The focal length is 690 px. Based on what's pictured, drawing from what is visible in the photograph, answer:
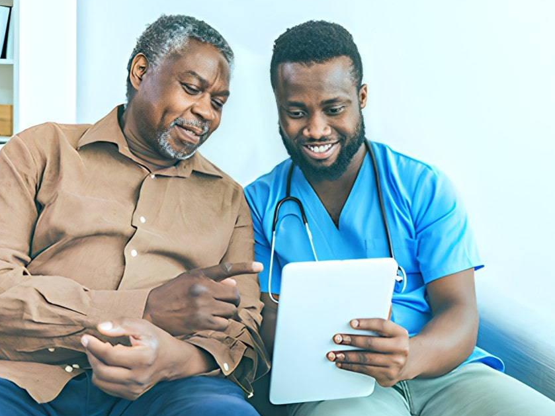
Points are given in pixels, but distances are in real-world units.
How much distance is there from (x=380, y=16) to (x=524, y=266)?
0.84 m

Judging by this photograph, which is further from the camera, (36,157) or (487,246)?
(487,246)

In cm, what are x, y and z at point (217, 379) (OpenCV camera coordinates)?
(-11, 32, 129)

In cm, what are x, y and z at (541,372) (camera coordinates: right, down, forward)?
(52, 32, 134)

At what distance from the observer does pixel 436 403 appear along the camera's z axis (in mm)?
1347

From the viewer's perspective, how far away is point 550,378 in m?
1.32

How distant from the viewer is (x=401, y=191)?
1.46 meters

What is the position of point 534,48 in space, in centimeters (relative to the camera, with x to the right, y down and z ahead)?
(71, -44, 190)

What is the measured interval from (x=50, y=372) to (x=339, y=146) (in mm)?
715

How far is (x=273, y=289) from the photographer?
4.76 feet

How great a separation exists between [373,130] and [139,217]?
0.67m

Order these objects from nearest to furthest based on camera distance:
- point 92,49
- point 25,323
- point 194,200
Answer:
point 25,323
point 194,200
point 92,49

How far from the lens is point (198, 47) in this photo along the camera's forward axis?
1.40 m

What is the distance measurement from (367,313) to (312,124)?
1.36 ft

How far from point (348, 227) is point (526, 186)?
29.6 inches

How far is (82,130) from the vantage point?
1.43m

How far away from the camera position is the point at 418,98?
1.84 m

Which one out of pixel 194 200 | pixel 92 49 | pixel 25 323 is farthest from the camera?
pixel 92 49

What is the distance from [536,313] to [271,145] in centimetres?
72

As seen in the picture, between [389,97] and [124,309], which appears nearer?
[124,309]

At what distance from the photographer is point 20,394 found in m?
1.19

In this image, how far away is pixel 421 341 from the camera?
1320 millimetres

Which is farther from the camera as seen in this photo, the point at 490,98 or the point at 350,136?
the point at 490,98
